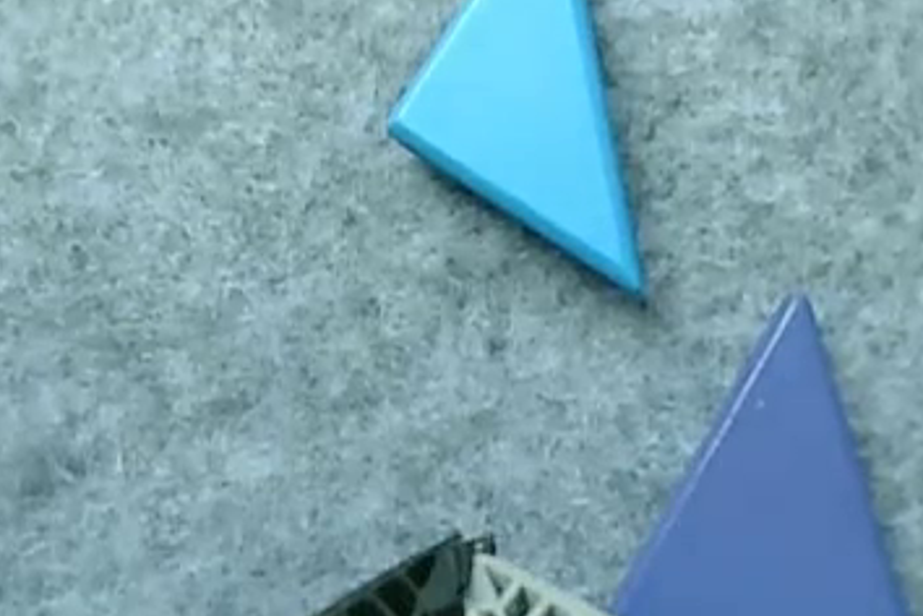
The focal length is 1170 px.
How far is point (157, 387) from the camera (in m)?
0.144
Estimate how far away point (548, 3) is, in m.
0.128
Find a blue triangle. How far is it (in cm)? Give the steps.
Location: (501, 113)
Endpoints: (388, 126), (600, 84)
Size in the image = sqrt((600 - 388)^2 + (126 - 84)^2) = 216 px
Actual size ≈ 2.4 cm
Depth = focal length * actual size / size in the image = 1170 * 2.4 / 216 = 13.0 cm
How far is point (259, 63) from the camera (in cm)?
14.4
